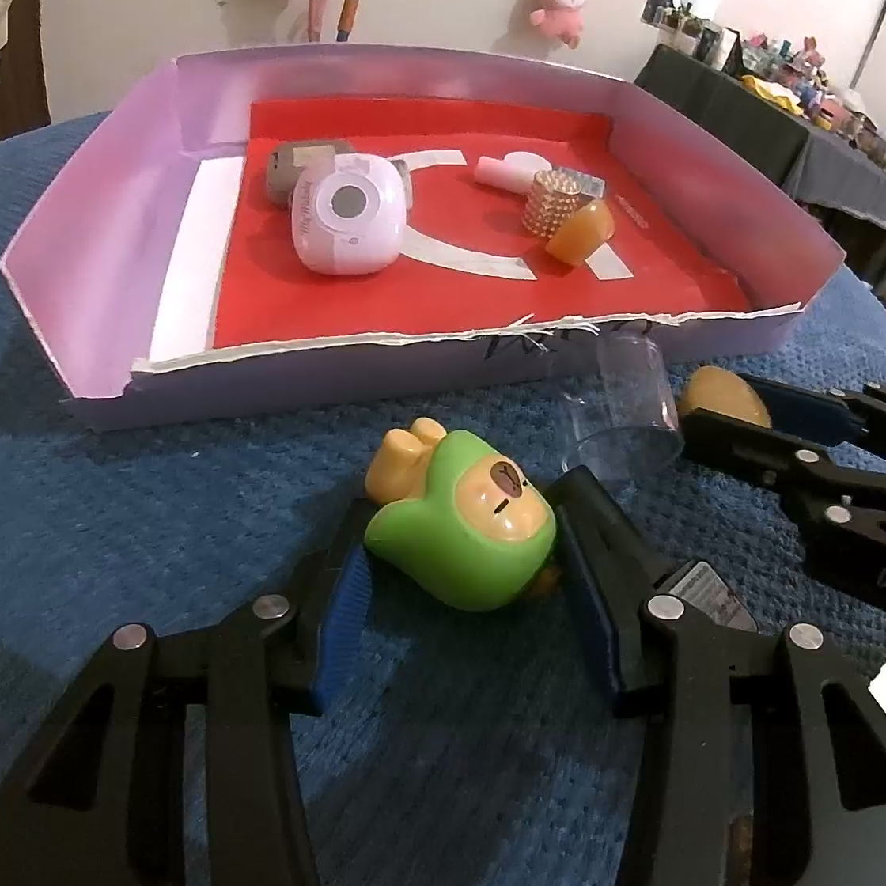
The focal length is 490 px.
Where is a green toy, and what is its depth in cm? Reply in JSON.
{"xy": [475, 531], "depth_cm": 9.6}
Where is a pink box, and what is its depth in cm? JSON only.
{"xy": [84, 267], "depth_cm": 12.2}
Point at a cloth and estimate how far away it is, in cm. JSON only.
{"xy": [471, 774], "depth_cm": 9.0}
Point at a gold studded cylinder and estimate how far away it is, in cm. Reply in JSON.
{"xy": [554, 192], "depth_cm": 22.2}
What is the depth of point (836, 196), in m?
1.026
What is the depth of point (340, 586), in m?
0.084
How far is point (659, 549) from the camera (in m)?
0.140
